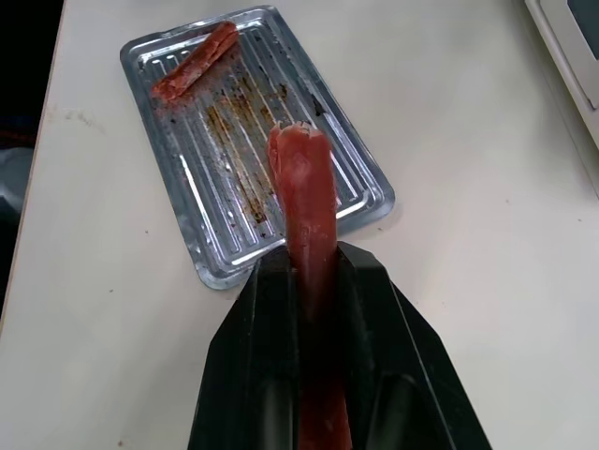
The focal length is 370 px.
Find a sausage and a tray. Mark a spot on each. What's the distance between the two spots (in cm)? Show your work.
Sausage: pixel (310, 206), depth: about 9.0 cm
Tray: pixel (356, 193), depth: about 26.2 cm
Gap across the image: about 4.3 cm
Depth gap = 26.2 - 9.0 = 17.2 cm
Straight-line distance = sqrt(gap across the image^2 + depth gap^2) = sqrt(4.3^2 + 17.2^2) = 17.7 cm
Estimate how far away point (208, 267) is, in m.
0.238
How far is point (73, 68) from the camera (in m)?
0.311
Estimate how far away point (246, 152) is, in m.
0.274
